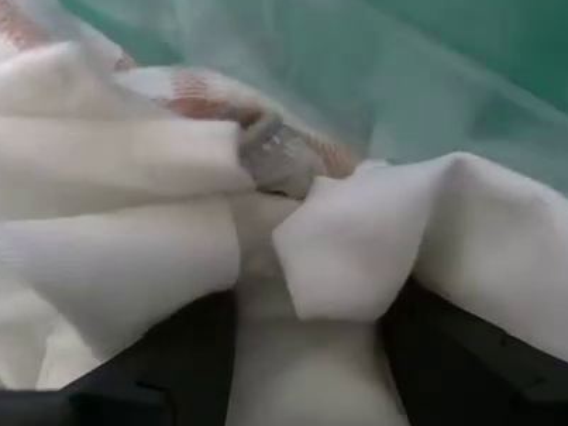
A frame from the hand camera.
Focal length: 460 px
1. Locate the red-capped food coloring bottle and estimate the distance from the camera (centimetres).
I don't see any red-capped food coloring bottle in this image.
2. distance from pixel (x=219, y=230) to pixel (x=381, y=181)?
About 3.2 cm
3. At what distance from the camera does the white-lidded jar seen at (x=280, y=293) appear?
There isn't a white-lidded jar in this view.
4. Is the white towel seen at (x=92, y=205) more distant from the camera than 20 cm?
No
